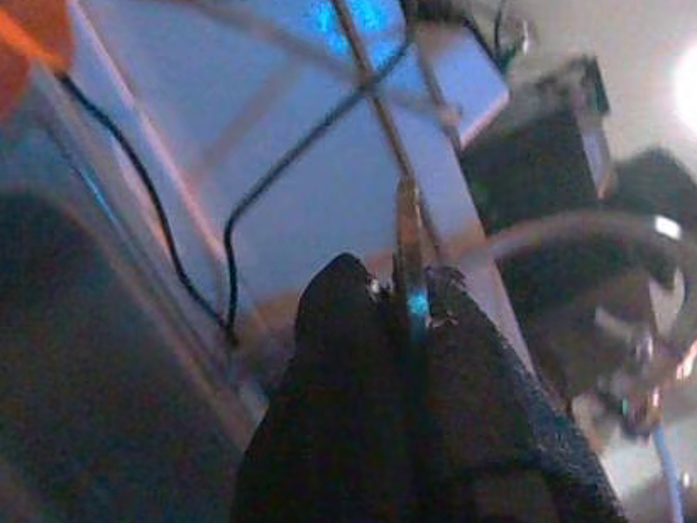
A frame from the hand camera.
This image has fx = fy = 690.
the surface at x=589, y=136 ↔ the surface at x=439, y=158 distance ... 22 centimetres
the surface at x=589, y=136 distance from lens ... 65 centimetres
the surface at x=439, y=158 distance from viewpoint ... 51 centimetres
estimated depth of the surface at x=432, y=515 ... 6 centimetres
the surface at x=687, y=356 range from camera ... 37 centimetres
